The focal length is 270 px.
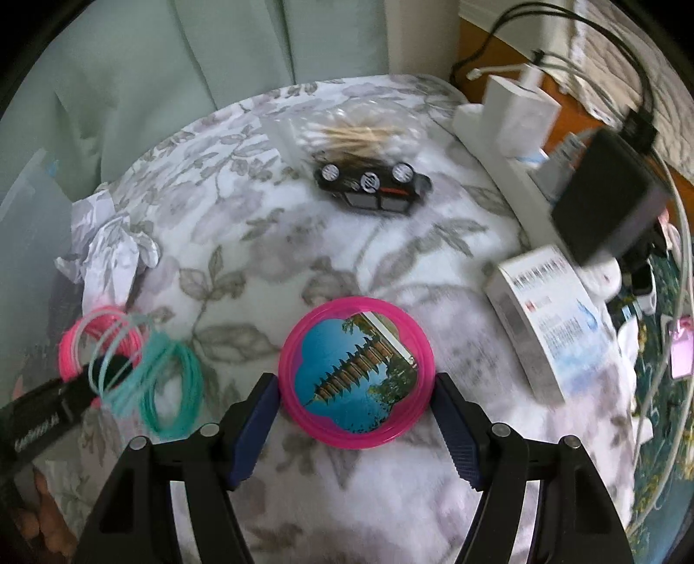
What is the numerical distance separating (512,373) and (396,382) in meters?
0.06

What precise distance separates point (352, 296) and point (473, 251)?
0.07m

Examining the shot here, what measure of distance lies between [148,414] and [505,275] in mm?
216

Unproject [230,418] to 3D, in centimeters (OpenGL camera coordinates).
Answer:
(-4.2, -3.9, -7.9)

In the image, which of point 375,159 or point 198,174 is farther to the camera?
point 198,174

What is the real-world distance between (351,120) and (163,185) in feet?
0.84

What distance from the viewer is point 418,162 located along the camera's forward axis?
0.17m

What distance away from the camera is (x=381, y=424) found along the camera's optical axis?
4.05 inches

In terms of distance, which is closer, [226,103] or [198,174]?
[198,174]

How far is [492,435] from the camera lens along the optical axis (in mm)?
68

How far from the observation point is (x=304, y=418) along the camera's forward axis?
10.7 cm

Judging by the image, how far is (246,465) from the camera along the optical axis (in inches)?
2.80

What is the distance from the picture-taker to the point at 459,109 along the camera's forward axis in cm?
16.1

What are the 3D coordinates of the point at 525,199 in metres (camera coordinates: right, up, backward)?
(0.107, 0.065, -0.129)

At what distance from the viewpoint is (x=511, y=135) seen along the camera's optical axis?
11.4 centimetres

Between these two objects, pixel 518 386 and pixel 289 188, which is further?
pixel 289 188

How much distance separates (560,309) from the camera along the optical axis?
9.4 cm
